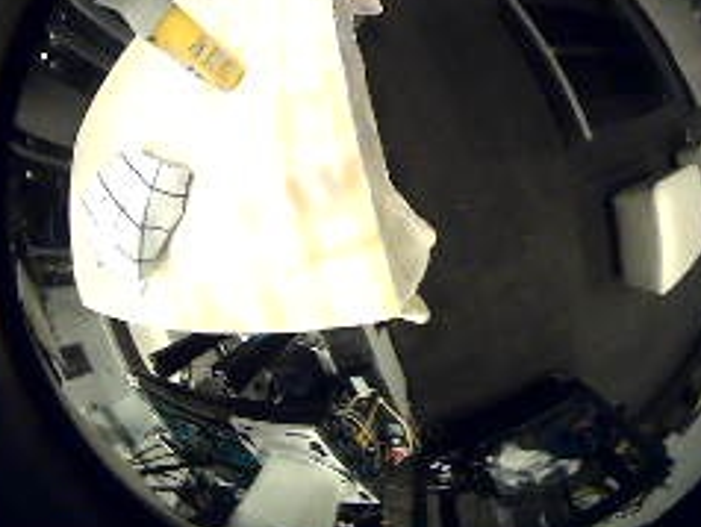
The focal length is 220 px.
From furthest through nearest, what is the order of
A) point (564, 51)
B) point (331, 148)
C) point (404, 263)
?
point (564, 51), point (404, 263), point (331, 148)

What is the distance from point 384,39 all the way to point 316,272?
1160 millimetres

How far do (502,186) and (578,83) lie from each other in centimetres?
80.8

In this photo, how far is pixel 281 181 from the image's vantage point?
23.7 cm

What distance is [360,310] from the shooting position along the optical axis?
0.785 ft

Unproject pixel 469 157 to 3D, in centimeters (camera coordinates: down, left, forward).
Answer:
(-40.4, -46.2, 71.2)

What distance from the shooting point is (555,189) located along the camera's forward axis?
641mm

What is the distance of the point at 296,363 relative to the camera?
25.02 inches

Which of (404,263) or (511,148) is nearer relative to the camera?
(404,263)

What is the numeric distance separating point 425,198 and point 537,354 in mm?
892

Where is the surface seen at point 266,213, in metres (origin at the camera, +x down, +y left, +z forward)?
(-0.051, 0.096, 0.248)

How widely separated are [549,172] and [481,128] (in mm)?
371

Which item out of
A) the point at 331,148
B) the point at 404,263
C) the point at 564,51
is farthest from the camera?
the point at 564,51

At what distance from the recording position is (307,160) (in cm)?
22.5

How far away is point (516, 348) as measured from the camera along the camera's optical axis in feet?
2.62

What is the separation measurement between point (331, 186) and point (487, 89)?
0.97m

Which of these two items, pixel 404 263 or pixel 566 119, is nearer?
pixel 404 263

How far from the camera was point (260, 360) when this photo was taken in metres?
0.39

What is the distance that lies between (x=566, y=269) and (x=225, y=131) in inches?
47.49

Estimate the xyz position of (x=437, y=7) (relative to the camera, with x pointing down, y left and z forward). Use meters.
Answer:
(-1.324, -0.367, 0.583)

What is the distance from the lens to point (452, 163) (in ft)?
2.41

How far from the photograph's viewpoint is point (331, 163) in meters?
0.22

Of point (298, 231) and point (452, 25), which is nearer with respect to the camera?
point (298, 231)
